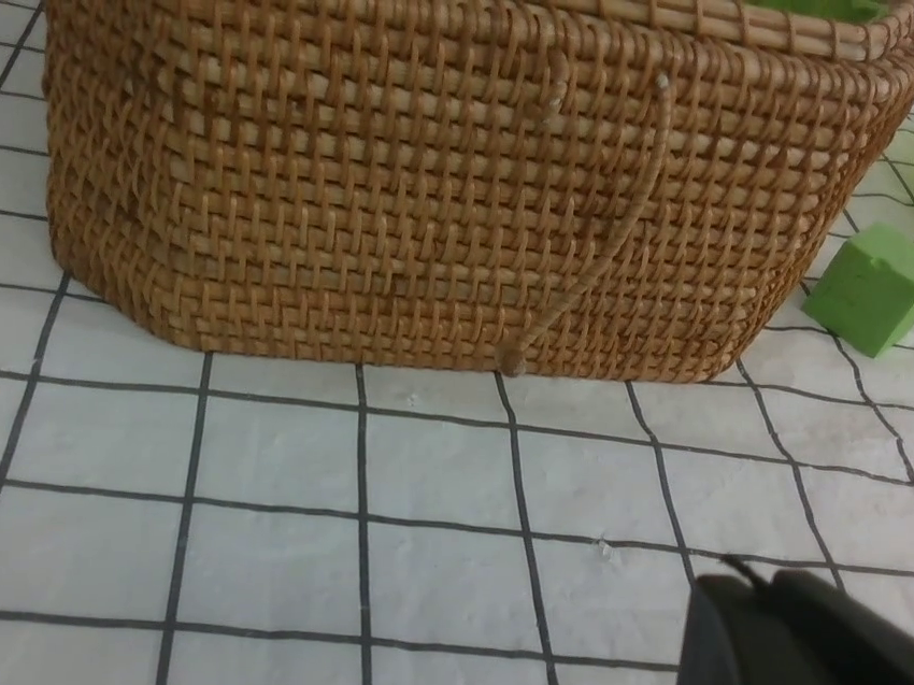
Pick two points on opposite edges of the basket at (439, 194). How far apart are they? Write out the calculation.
Actual size ≈ 25.2 cm
Edge pixels: (47, 191), (852, 191)
Apparent size = 852 − 47 = 805 px
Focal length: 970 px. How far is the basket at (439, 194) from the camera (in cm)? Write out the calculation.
Depth = focal length × actual size ÷ apparent size = 970 × 25.2 ÷ 805 = 30.4 cm
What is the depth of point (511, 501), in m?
0.293
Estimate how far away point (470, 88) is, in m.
0.259
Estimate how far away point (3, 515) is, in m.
0.251
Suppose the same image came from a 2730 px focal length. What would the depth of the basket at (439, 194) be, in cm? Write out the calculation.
Depth = focal length × actual size ÷ apparent size = 2730 × 25.2 ÷ 805 = 85.5 cm
